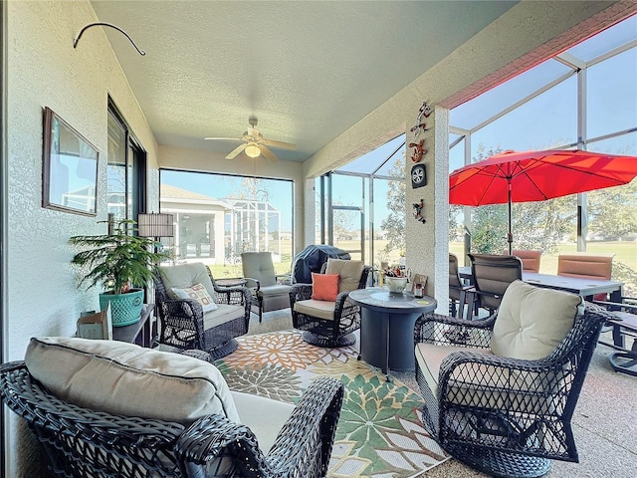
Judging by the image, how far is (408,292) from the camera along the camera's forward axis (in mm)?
2861

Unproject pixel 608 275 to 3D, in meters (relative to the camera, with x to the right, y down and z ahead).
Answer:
(3.43, 0.43, 3.29)

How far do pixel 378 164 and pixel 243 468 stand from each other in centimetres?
590

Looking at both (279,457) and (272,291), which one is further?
(272,291)

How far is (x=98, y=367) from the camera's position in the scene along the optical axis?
2.36ft

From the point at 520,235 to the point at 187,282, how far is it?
535 cm

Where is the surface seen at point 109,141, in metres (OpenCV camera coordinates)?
(-2.00, -0.93, 2.66)

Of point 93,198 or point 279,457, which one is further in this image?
point 93,198

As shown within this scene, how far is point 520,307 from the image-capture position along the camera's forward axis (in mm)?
1741

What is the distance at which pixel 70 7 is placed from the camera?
5.55ft

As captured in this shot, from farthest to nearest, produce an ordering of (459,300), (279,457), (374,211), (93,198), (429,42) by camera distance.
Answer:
(374,211) → (459,300) → (429,42) → (93,198) → (279,457)

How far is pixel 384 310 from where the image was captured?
2.36 m

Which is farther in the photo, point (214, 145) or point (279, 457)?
point (214, 145)

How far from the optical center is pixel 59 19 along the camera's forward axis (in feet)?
5.11

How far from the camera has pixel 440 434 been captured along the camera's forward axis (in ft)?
4.87

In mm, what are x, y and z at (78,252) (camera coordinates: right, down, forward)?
(-1562, 87, 1809)

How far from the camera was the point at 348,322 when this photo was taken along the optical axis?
312 centimetres

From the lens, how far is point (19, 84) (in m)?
1.22

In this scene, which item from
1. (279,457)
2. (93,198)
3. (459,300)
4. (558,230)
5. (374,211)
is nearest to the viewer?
(279,457)

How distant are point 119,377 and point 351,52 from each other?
289 cm

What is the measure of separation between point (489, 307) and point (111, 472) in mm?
3520

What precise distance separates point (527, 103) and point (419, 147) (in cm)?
319

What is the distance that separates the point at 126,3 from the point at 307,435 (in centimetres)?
291
